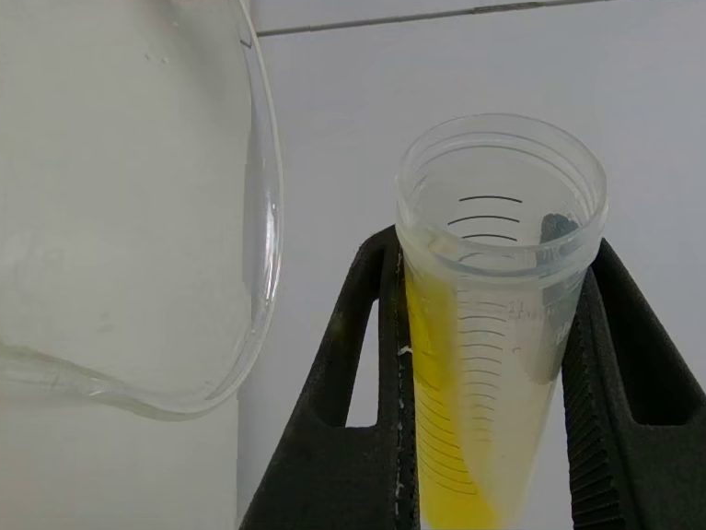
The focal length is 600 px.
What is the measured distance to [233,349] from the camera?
13.93 inches

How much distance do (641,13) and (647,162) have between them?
0.326ft

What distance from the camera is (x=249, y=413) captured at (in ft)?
1.206

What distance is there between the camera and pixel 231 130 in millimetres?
377

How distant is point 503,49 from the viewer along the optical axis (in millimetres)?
375

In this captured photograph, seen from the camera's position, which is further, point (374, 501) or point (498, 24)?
point (498, 24)

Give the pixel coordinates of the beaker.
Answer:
(70,206)

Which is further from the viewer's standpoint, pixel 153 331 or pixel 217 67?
pixel 217 67

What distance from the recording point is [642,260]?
0.330 meters

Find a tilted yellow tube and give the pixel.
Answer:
(483, 324)

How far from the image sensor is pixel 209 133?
0.348 m

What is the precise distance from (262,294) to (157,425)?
4.84 inches

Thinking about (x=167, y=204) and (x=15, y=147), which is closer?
(x=15, y=147)

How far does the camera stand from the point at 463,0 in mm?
388

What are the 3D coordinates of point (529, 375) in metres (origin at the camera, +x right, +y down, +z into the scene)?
(0.033, 0.021, 0.109)

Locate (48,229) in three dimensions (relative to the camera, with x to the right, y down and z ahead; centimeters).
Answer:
(-10.2, -1.2, 21.8)

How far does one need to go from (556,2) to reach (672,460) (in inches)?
14.62

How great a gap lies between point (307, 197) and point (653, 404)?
0.314 meters

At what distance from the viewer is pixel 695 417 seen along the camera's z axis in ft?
0.252
